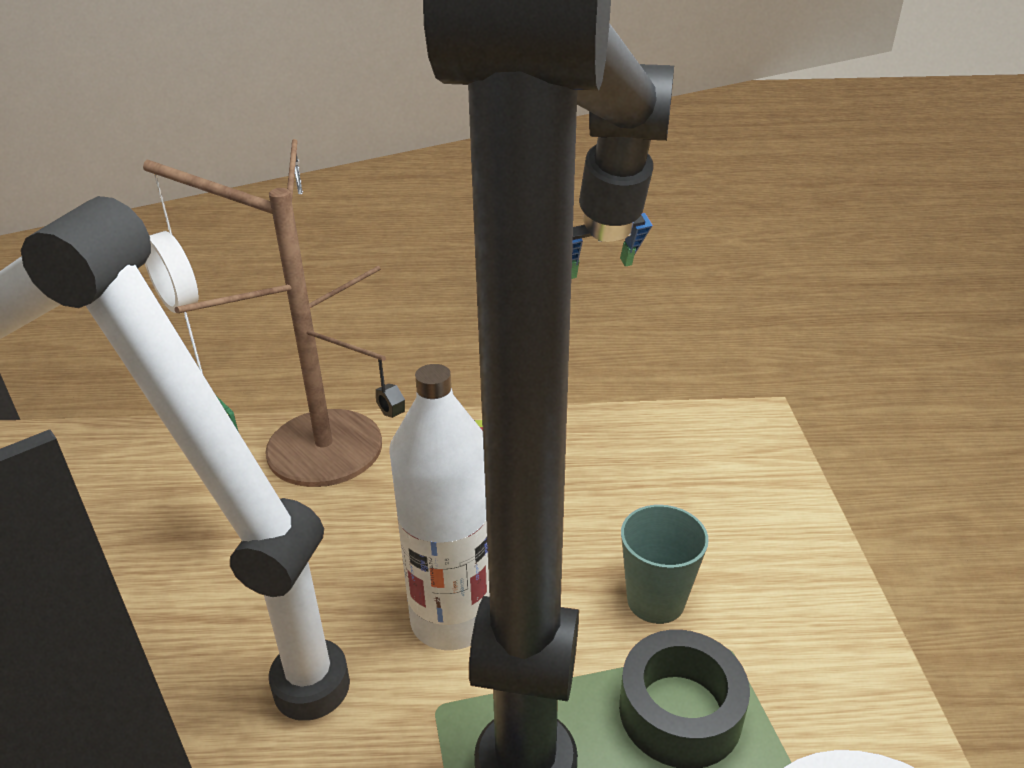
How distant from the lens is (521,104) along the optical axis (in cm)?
38.5

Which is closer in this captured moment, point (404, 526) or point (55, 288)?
point (55, 288)

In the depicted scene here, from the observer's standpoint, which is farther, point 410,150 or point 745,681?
point 410,150

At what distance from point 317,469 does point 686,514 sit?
46.7cm

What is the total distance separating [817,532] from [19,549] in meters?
0.854

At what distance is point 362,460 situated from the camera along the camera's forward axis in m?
1.087

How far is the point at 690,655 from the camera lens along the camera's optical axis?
2.665ft

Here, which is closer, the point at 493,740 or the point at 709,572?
the point at 493,740

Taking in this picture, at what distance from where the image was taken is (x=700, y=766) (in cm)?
75.6

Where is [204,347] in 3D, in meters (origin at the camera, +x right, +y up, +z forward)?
(-0.930, 0.110, 2.582)

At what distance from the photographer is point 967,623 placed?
1.715m

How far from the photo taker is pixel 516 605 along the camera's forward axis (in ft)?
1.926

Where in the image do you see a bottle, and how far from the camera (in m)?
(441,512), 0.754 m

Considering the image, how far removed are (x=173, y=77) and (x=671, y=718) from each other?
128.12 inches

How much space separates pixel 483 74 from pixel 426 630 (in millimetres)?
616

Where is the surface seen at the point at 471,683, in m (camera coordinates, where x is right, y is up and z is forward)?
(-0.030, -0.224, 0.639)

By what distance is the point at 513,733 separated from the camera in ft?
2.225

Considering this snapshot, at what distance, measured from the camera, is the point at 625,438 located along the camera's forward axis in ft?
3.739
